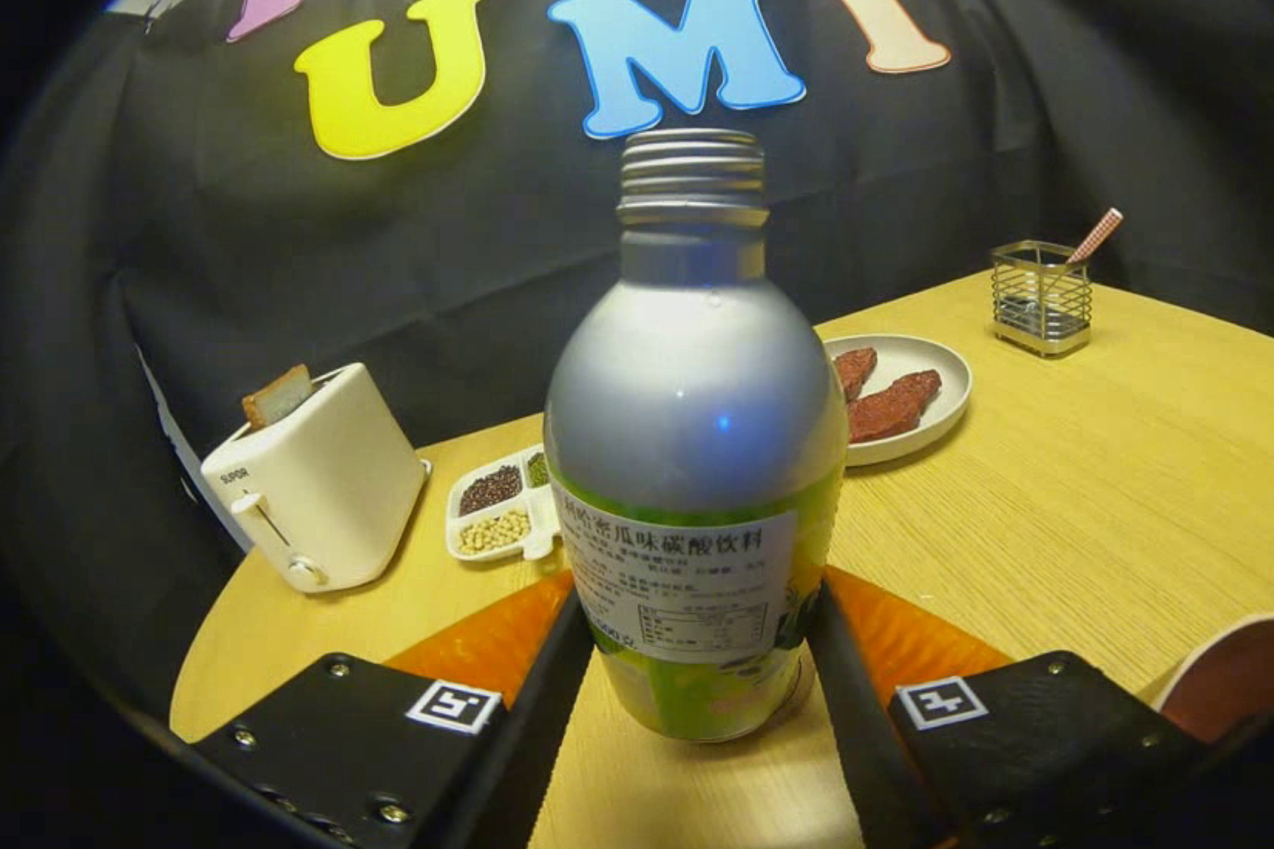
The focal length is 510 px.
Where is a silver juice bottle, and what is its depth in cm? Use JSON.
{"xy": [695, 417], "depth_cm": 7.9}
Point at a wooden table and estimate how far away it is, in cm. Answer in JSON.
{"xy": [1120, 479], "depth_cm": 25.0}
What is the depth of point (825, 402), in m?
0.090
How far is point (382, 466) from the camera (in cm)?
38.2
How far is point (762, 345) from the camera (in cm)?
8.5
